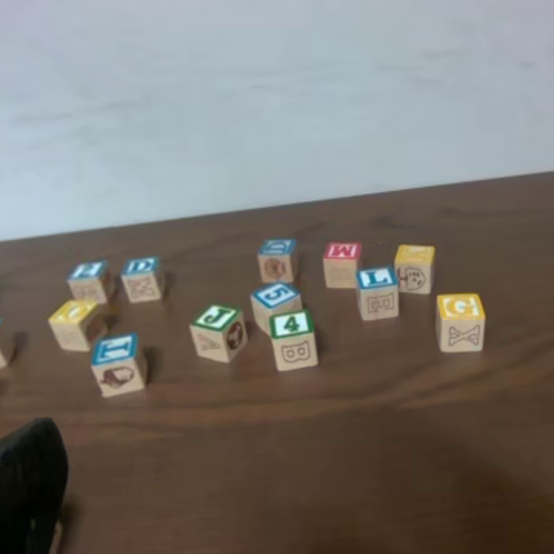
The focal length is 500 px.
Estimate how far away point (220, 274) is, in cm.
49.3
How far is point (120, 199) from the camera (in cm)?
61.0
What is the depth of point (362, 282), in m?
0.396
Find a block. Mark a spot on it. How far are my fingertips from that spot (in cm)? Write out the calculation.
Where the fingertips would meet: at (304, 457), depth ≈ 9.5 cm
Block: at (459, 307), depth ≈ 35.4 cm
Ahead = object depth - fingertip depth = 35.4 - 9.5 = 25.9 cm
Right of the fingertips ≈ 10.9 cm
Down from the fingertips ≈ -1.2 cm
Total distance = √(ahead² + right² + down²) = √(25.9² + 10.9² + (-1.2)²) = 28.1 cm
